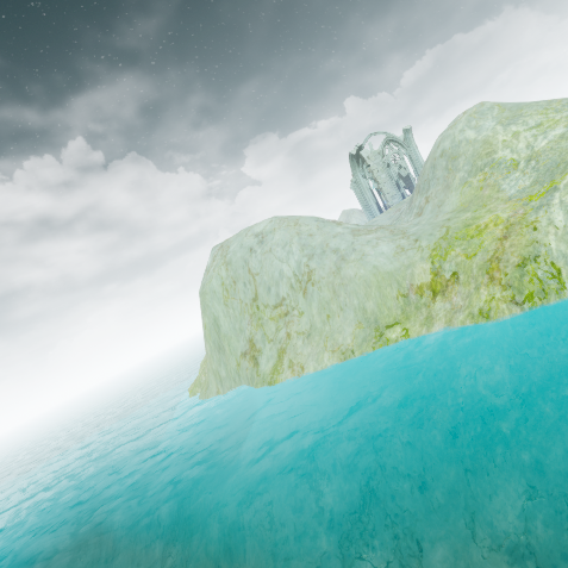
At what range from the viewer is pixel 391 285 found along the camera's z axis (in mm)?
16001

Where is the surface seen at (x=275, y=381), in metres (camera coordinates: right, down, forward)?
(-0.34, 4.83, 18.55)

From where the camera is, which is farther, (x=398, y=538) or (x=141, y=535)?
(x=141, y=535)

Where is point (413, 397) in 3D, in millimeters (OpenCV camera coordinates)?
(4533, 3948, 12699)

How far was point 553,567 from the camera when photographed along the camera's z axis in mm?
7845

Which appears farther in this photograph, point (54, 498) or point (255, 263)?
point (54, 498)

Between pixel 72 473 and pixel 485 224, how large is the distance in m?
39.7

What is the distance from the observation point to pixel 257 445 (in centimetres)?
1663

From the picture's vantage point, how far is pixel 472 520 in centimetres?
962

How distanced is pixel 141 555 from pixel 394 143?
1768 inches

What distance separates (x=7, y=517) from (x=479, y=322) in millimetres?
38839

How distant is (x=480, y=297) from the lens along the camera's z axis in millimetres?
12521

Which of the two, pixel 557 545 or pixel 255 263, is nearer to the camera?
pixel 557 545

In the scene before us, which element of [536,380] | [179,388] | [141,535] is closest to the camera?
[536,380]

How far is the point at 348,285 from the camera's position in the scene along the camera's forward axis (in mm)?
17330

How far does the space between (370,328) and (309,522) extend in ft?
25.3

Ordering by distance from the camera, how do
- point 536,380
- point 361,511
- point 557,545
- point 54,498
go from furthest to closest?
1. point 54,498
2. point 361,511
3. point 536,380
4. point 557,545

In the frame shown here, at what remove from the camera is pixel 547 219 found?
39.0 ft

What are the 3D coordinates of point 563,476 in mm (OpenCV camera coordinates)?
(6784, 4679, 8459)

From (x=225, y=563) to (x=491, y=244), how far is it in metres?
15.7

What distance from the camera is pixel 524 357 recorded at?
1064 centimetres

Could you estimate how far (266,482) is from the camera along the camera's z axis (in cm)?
1453

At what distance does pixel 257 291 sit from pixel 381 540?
46.2 feet
